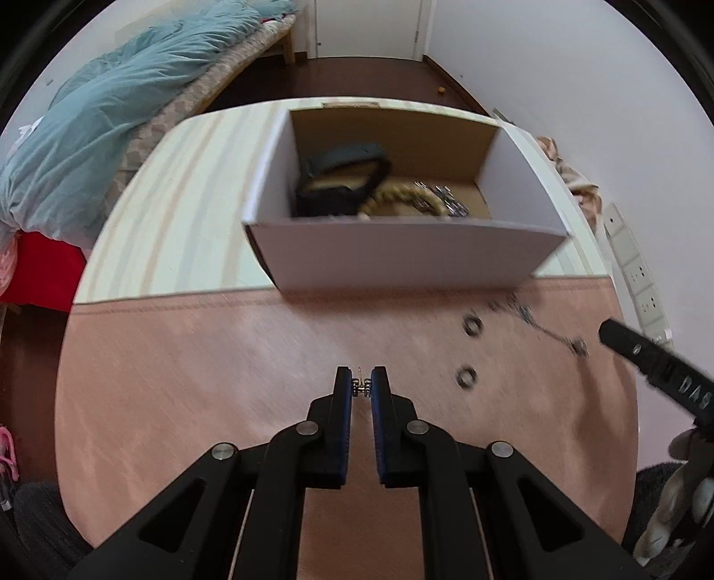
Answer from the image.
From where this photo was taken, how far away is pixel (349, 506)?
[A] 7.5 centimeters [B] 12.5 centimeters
B
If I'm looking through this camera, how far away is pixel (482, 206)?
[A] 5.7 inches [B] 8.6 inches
B
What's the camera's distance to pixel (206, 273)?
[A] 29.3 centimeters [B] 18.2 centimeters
B
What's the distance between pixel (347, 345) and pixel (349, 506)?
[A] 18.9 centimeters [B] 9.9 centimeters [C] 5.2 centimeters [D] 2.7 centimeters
B
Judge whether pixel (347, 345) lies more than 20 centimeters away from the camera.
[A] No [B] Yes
A
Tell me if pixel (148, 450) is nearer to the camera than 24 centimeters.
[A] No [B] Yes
B
